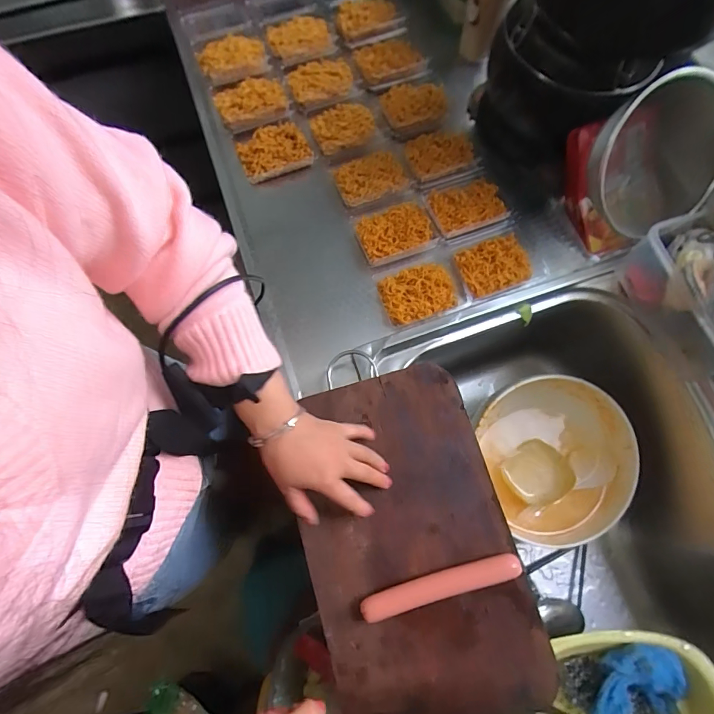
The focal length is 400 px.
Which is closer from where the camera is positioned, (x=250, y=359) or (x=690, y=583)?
(x=250, y=359)

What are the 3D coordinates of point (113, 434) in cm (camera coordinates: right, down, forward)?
(-14.9, 4.7, 24.8)

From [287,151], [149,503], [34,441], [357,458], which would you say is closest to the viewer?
[34,441]

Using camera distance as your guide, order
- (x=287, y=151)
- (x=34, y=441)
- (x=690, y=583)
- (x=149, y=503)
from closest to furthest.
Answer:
(x=34, y=441)
(x=149, y=503)
(x=287, y=151)
(x=690, y=583)

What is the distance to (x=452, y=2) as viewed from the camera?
656mm

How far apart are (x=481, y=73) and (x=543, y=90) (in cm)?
18.5

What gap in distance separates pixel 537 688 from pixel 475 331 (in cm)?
38.4

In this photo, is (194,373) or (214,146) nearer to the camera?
(194,373)

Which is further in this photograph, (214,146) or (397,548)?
(214,146)

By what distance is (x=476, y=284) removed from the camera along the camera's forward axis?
20.92 inches

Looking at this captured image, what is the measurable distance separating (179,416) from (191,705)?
0.83m

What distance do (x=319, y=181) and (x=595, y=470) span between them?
596mm

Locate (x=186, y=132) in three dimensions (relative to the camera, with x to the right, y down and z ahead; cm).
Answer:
(-36.3, -47.9, 86.3)

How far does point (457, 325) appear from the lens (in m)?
0.53

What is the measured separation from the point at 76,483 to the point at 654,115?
0.73m

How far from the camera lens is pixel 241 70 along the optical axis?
629 mm

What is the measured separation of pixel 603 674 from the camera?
18.33 inches

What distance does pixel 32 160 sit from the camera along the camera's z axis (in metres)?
0.21

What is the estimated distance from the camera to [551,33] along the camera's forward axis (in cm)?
46.2

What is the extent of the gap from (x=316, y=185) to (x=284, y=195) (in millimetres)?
50

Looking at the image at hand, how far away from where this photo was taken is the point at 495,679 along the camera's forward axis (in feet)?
1.30

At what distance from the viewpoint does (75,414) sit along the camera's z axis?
212 millimetres

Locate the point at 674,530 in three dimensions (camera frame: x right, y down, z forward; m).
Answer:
(0.461, 0.252, 0.588)
